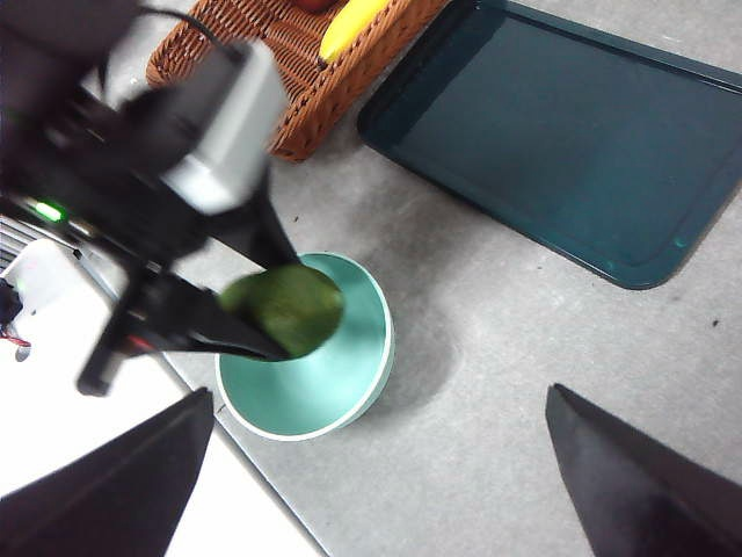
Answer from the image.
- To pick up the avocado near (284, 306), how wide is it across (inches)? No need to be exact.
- From the image, the width of the avocado near (284, 306) is estimated at 2 inches.
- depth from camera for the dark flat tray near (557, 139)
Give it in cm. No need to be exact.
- The z-distance from the camera to the dark flat tray near (557, 139) is 37 centimeters.
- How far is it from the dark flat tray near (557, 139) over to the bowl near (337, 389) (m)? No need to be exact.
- The distance from the dark flat tray near (557, 139) to the bowl near (337, 389) is 0.23 meters.
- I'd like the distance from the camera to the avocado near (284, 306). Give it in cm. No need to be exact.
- Seen from the camera, the avocado near (284, 306) lies at a depth of 27 centimeters.
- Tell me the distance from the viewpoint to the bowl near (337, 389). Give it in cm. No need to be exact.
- The camera sees the bowl near (337, 389) at a depth of 36 centimeters.
